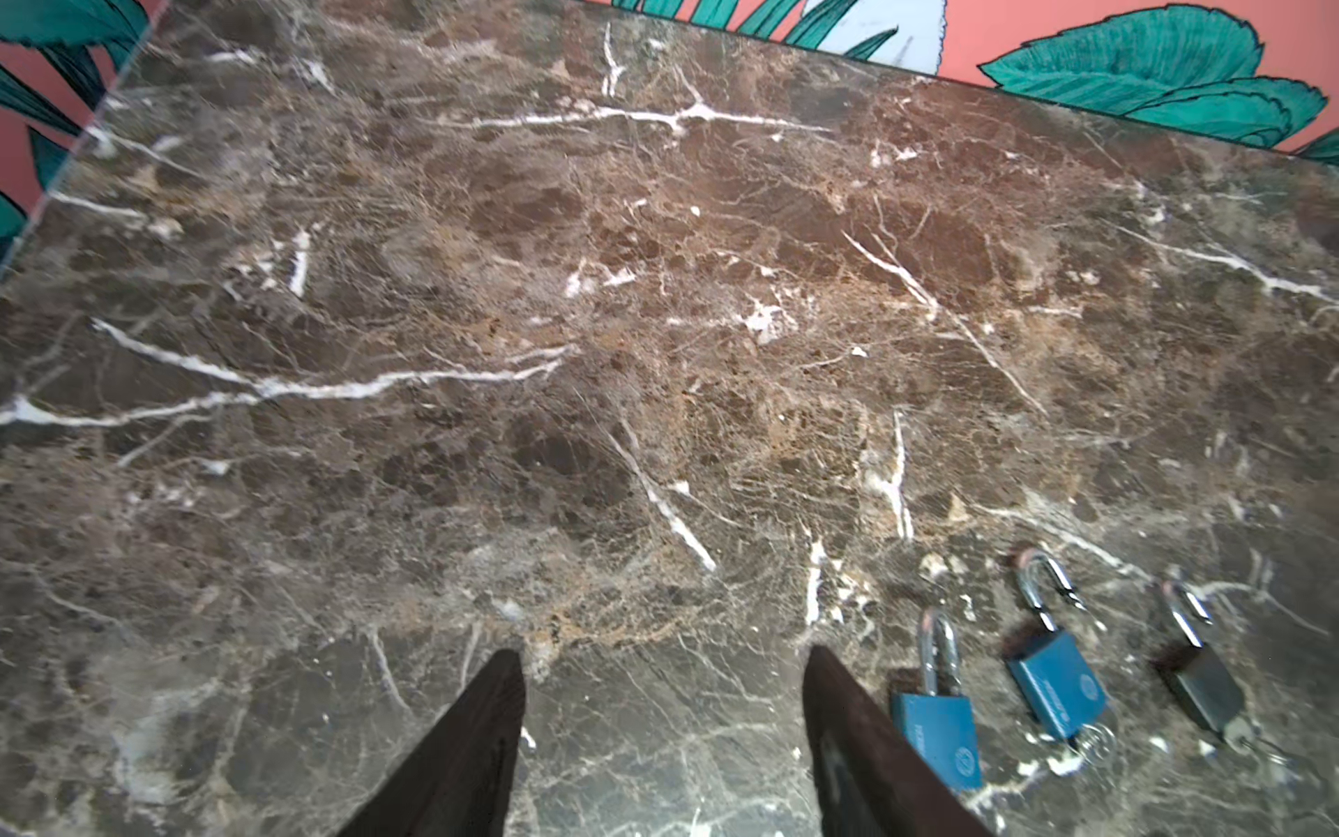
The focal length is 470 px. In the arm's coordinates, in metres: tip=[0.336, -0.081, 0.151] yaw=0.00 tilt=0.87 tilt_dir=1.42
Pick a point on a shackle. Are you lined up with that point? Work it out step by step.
Shackle: at (936, 626)
Where the gripper would land if lowered straight down: (601, 638)
Offset right in the picture ≈ 0.175 m
Offset up in the picture ≈ 0.002 m
Picture right, in the arm's axes = (cos(yaw), sin(yaw)) = (cos(0.00), sin(0.00)) = (1.000, 0.000)
Picture up, in the arm's axes = (-sin(yaw), cos(yaw)) = (0.000, 1.000)
Move = offset right · picture right + offset up · picture up = 0.175 · (1.000, 0.000) + 0.002 · (0.000, 1.000) = (0.175, 0.002) m
Target = tip + move = (0.336, -0.081) + (0.175, 0.002) = (0.511, -0.079) m
Length of the move = √(0.175² + 0.002²) = 0.175 m
Lined up (within 0.02 m)? 0.175 ≥ 0.02, so no
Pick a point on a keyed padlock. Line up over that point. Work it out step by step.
Keyed padlock: at (1192, 669)
Where the gripper would land if lowered straight down: (601, 638)
Offset right in the picture ≈ 0.315 m
Offset up in the picture ≈ -0.020 m
Picture right, in the arm's axes = (cos(yaw), sin(yaw)) = (cos(0.00), sin(0.00)) = (1.000, 0.000)
Picture up, in the arm's axes = (-sin(yaw), cos(yaw)) = (0.000, 1.000)
Move = offset right · picture right + offset up · picture up = 0.315 · (1.000, 0.000) + (-0.020) · (0.000, 1.000) = (0.315, -0.020) m
Target = tip + move = (0.336, -0.081) + (0.315, -0.020) = (0.651, -0.101) m
Length of the move = √(0.315² + (-0.020)²) = 0.316 m
Lined up before moving (within 0.02 m)? 0.316 ≥ 0.02, so no
